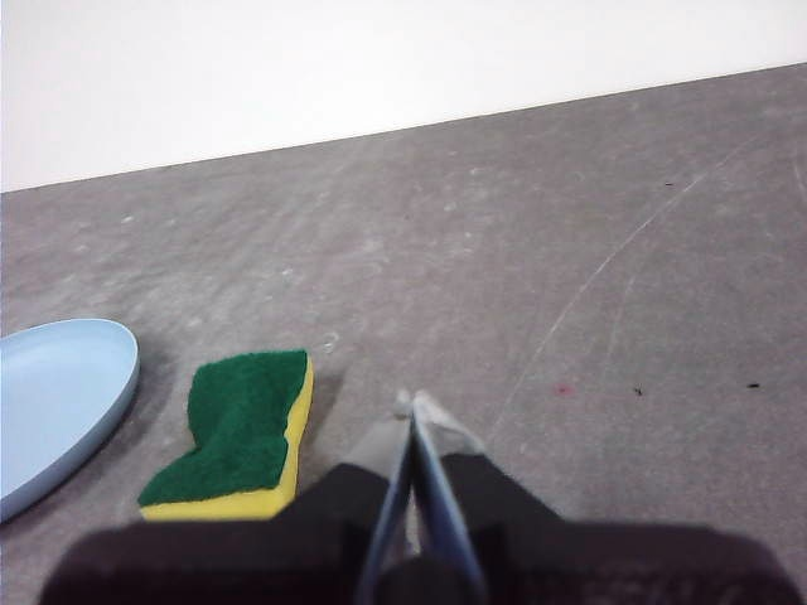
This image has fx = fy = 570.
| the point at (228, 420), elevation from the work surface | 34 mm |
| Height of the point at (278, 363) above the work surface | 33 mm |
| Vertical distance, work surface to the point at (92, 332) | 20 mm |
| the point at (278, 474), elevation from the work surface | 25 mm |
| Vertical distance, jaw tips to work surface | 126 mm |
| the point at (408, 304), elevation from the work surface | 0 mm |
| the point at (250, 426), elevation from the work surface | 33 mm |
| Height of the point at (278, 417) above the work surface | 25 mm |
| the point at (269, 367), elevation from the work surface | 33 mm |
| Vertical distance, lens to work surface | 219 mm |
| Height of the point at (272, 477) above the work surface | 25 mm |
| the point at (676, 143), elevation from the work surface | 0 mm |
